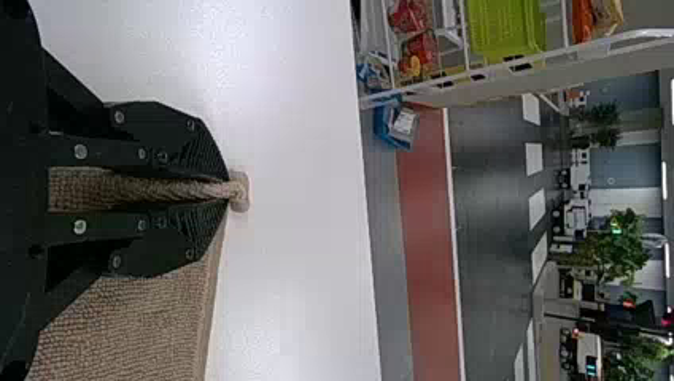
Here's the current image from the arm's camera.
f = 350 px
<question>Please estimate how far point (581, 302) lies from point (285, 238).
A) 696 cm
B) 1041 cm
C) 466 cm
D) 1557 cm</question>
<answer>A) 696 cm</answer>
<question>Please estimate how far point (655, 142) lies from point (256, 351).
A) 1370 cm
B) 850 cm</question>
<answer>A) 1370 cm</answer>
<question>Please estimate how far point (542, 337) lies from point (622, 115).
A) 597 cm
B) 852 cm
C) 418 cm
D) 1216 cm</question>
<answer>B) 852 cm</answer>
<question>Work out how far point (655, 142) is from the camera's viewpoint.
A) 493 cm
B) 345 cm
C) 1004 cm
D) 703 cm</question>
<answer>C) 1004 cm</answer>
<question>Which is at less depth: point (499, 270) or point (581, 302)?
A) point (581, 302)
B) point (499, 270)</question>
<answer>B) point (499, 270)</answer>
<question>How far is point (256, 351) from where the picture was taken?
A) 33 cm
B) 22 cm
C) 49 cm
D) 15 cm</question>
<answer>B) 22 cm</answer>
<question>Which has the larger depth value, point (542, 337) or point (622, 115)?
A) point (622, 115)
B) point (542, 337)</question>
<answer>A) point (622, 115)</answer>
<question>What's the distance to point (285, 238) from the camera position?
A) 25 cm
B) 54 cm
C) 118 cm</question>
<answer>A) 25 cm</answer>
